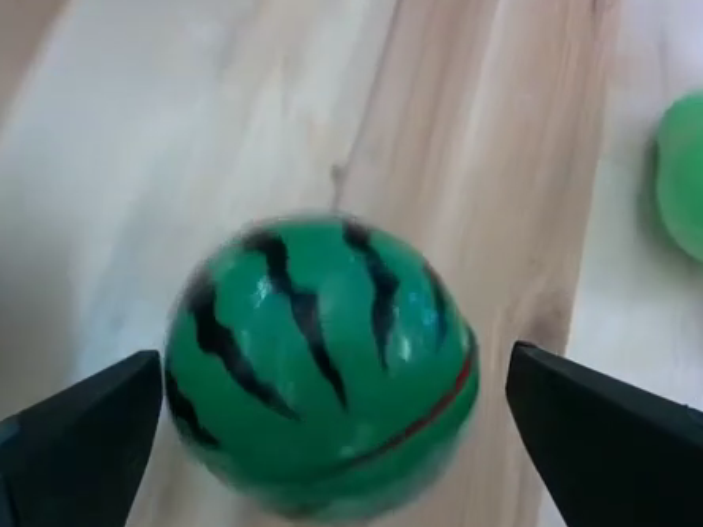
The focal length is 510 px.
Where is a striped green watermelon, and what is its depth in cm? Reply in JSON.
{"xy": [322, 353], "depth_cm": 8.3}
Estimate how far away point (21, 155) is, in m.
0.145
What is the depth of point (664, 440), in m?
0.066
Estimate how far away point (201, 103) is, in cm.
15.6
